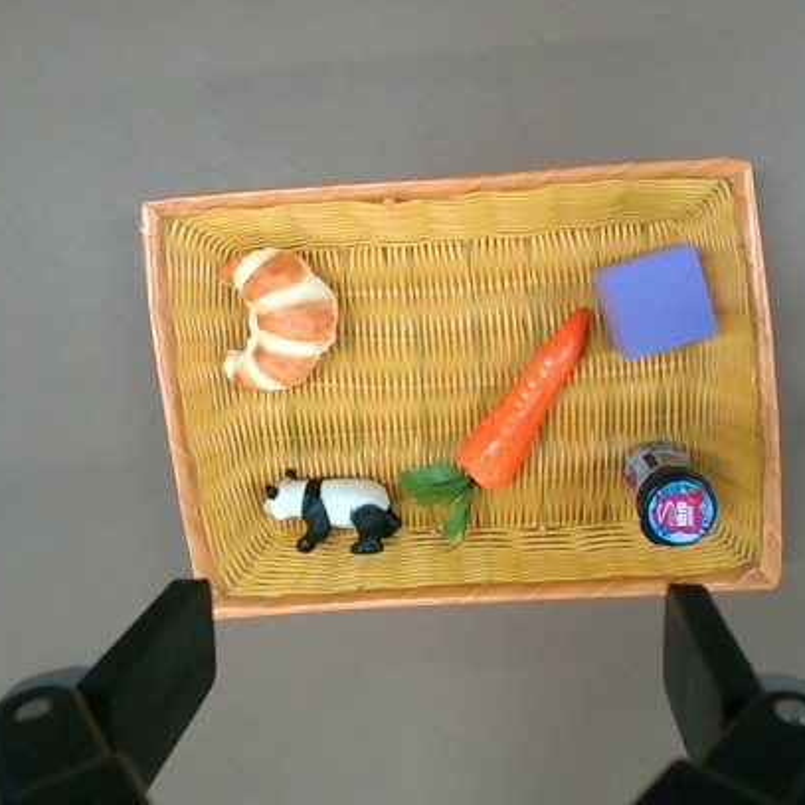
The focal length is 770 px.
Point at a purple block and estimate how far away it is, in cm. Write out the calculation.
Pixel: (655, 299)
Opposite edges: (641, 256), (672, 348)
Apparent size = √((672 − 641)² + (348 − 256)²) = 97 px
Actual size ≈ 6.2 cm
Depth = focal length × actual size ÷ apparent size = 770 × 6.2 ÷ 97 = 49.2 cm
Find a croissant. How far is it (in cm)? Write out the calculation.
Pixel: (279, 317)
Opposite edges: (277, 249), (282, 388)
Apparent size = √((282 − 277)² + (388 − 249)²) = 139 px
Actual size ≈ 9.4 cm
Depth = focal length × actual size ÷ apparent size = 770 × 9.4 ÷ 139 = 52.1 cm
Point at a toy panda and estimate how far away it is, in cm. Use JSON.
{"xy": [333, 509], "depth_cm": 53.6}
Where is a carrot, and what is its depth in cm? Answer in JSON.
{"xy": [521, 410], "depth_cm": 52.5}
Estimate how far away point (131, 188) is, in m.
0.56
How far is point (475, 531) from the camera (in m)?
0.57
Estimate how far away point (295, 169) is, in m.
0.55
